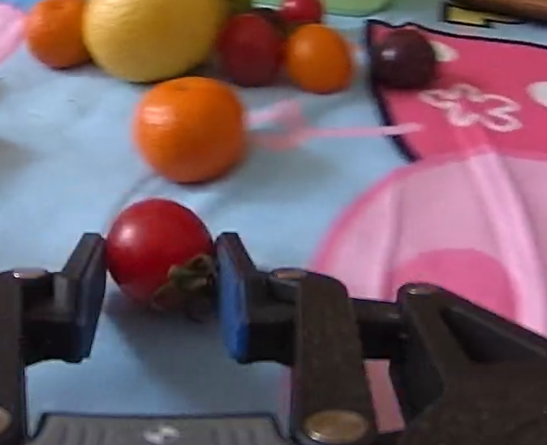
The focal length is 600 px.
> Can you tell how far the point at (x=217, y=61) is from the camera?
25.7 centimeters
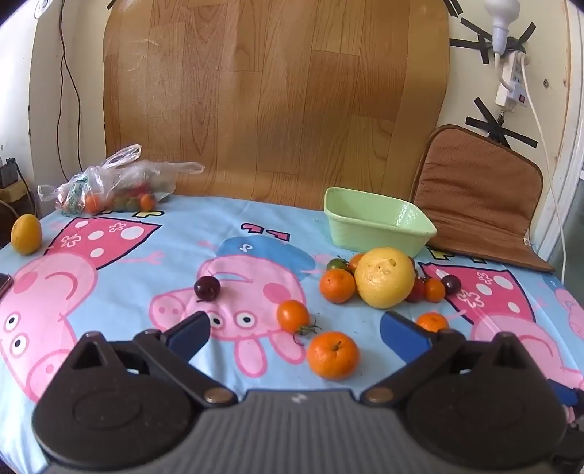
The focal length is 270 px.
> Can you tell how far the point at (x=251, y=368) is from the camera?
20.9 centimeters
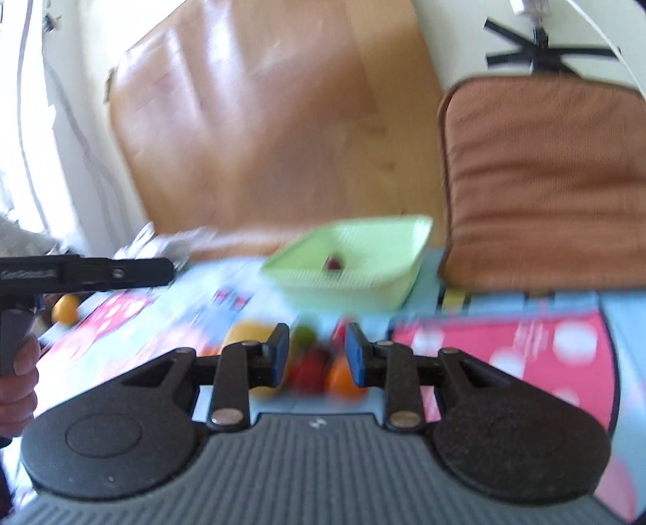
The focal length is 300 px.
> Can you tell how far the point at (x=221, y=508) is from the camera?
3.3 centimeters
